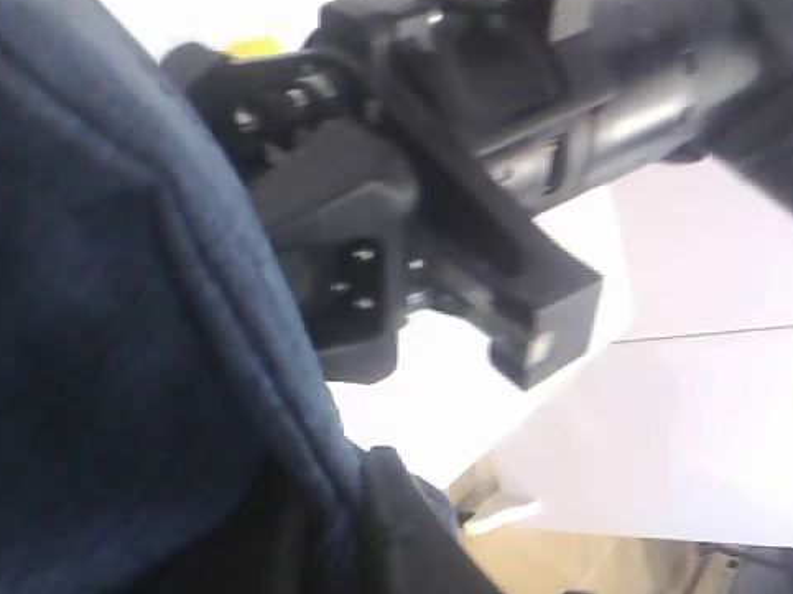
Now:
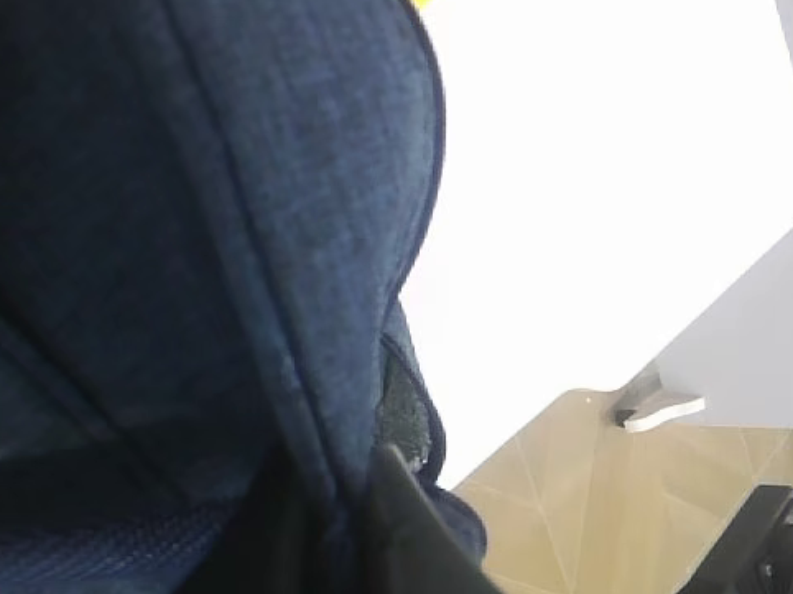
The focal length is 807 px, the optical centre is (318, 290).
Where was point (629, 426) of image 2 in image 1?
[468, 528]
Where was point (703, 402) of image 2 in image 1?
[538, 504]
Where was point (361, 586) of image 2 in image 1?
on the gripper
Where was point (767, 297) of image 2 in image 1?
[592, 408]
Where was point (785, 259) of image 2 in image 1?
[608, 374]
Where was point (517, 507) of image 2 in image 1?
out of view
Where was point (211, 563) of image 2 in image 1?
on the gripper
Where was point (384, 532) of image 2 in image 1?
on the gripper
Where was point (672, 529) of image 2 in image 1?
out of view
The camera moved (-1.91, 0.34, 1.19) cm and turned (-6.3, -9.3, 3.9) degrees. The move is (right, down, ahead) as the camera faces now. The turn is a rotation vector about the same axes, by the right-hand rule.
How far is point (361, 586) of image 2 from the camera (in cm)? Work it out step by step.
Same point in image 1: it moves with the camera, so can't triangulate
Depth ≈ 9.4 cm
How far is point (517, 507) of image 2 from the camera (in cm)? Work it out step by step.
Same point in image 1: out of view, so can't triangulate
Depth ≈ 163.8 cm
